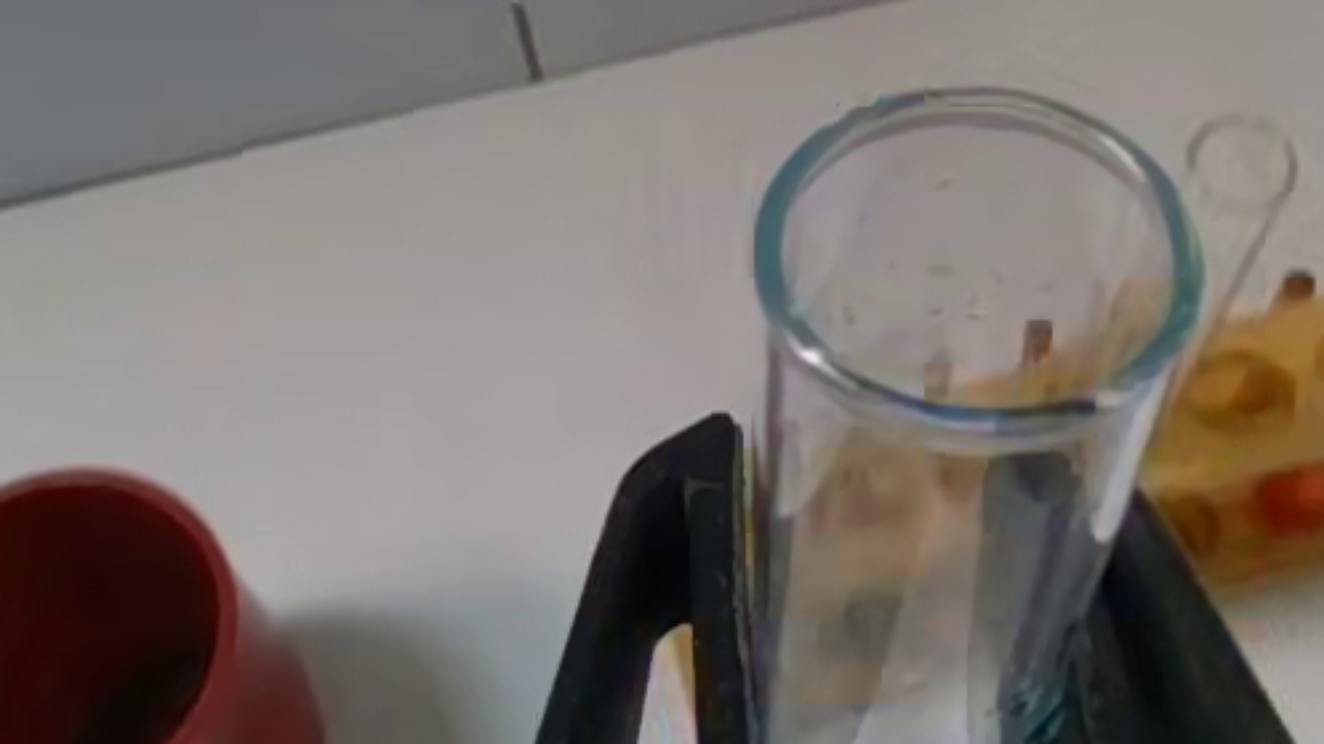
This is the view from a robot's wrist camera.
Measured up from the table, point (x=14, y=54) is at 64 millimeters.
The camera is 423 millimeters above the table.
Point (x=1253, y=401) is 80 millimeters above the table.
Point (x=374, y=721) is 0 millimeters above the table.
